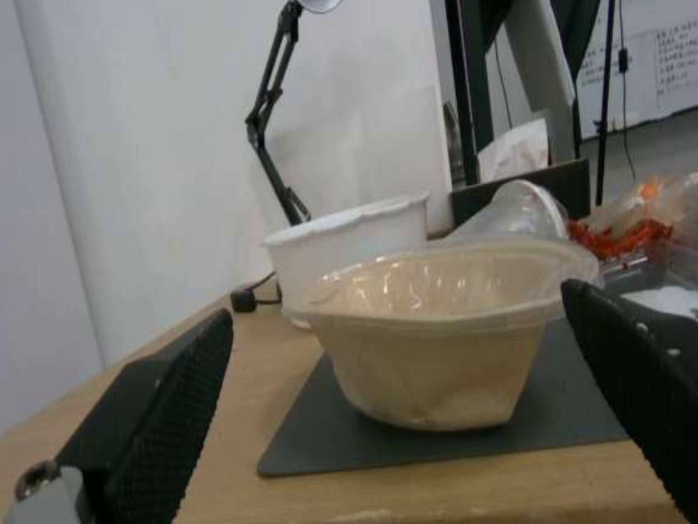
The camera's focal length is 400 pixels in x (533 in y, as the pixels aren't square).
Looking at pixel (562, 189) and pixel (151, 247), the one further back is pixel (151, 247).
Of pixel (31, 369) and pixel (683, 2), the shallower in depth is pixel (31, 369).
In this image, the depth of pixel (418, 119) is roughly 73.8 centimetres.
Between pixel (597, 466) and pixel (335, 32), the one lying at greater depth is pixel (335, 32).
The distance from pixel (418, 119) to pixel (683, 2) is 233.7 centimetres.
